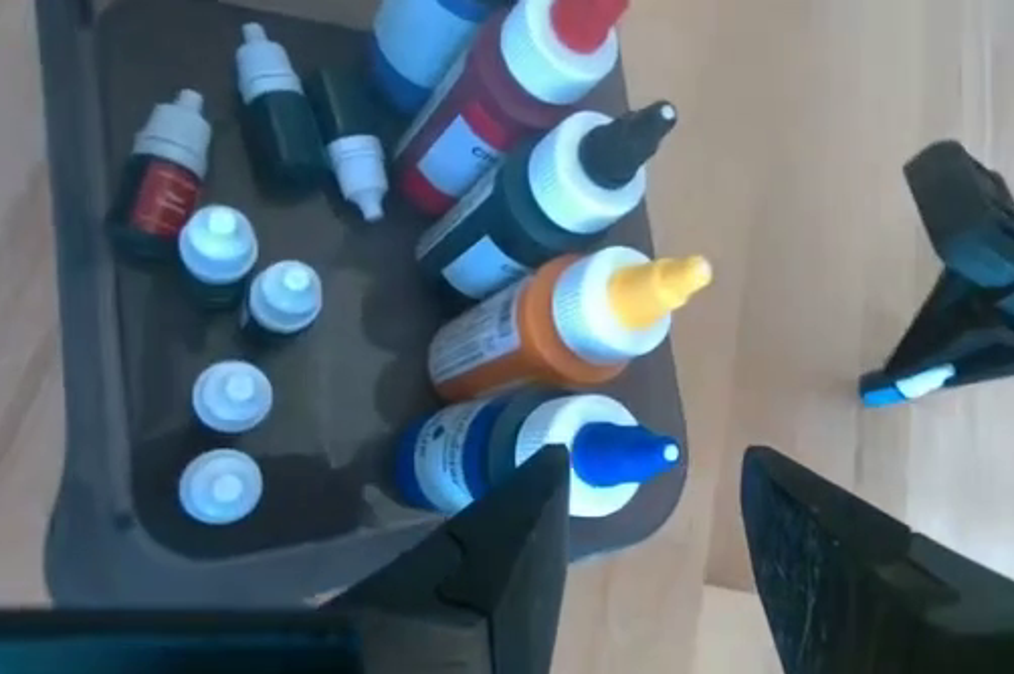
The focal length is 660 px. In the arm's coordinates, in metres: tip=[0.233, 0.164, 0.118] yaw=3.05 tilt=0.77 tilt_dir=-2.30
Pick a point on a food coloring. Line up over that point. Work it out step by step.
Food coloring: at (546, 321)
Going straight down, the gripper lands at: (438, 496)
Offset right in the picture ~ 0.002 m
Offset up in the picture ~ 0.041 m
Picture right, in the arm's axes = (cos(yaw), sin(yaw)) = (cos(3.05), sin(3.05)) = (-0.996, 0.091)
Picture up, in the arm's axes = (-sin(yaw), cos(yaw)) = (-0.091, -0.996)
Move = offset right * picture right + offset up * picture up = 0.002 * (-0.996, 0.091) + 0.041 * (-0.091, -0.996) = (-0.006, -0.041) m
New position = tip + move = (0.233, 0.164) + (-0.006, -0.041) = (0.227, 0.123) m
Distance to move = sqrt((-0.006)**2 + (-0.041)**2) = 0.041 m
Lined up before the move (within 0.02 m)? 0.041 >= 0.02, so no
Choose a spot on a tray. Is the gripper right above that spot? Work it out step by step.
Tray: at (81, 465)
Going straight down, the gripper lands at: (438, 496)
Offset right in the picture ~ -0.097 m
Offset up in the picture ~ 0.006 m
Picture right, in the arm's axes = (cos(yaw), sin(yaw)) = (cos(3.05), sin(3.05)) = (-0.996, 0.091)
Picture up, in the arm's axes = (-sin(yaw), cos(yaw)) = (-0.091, -0.996)
Move = offset right * picture right + offset up * picture up = -0.097 * (-0.996, 0.091) + 0.006 * (-0.091, -0.996) = (0.096, -0.015) m
New position = tip + move = (0.233, 0.164) + (0.096, -0.015) = (0.329, 0.149) m
Distance to move = sqrt(0.096**2 + (-0.015)**2) = 0.097 m
Lined up (within 0.02 m)? 0.097 >= 0.02, so no
